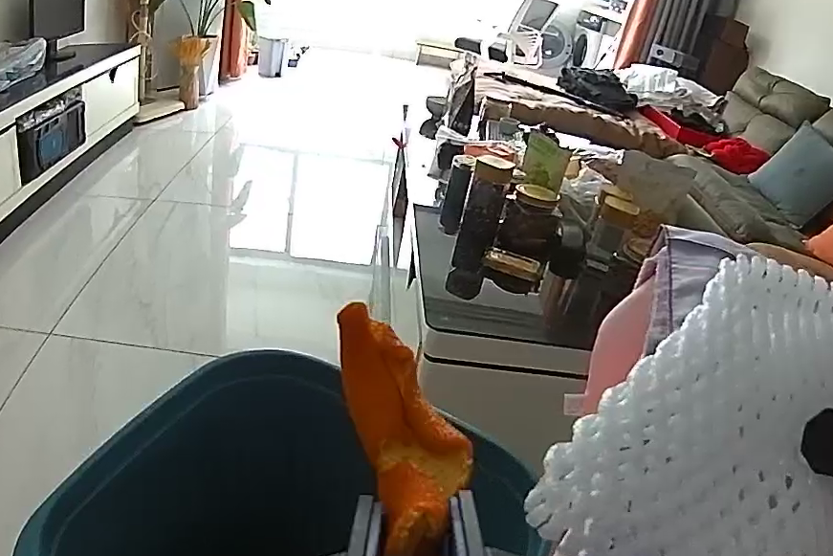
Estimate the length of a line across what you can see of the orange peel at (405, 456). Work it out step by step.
Actual size ≈ 2.4 cm
Endpoints: (370, 464), (471, 444)
Apparent size = √((471 - 370)² + (464 - 444)²) = 103 px
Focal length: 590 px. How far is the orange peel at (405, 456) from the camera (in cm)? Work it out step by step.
Distance from the camera = focal length · actual size / apparent size = 590 · 2.4 / 103 = 13.7 cm
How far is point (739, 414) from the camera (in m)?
0.151
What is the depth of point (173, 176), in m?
2.034
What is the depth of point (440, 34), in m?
4.177
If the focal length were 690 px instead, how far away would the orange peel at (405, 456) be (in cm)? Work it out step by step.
Distance from the camera = focal length · actual size / apparent size = 690 · 2.4 / 103 = 16.1 cm
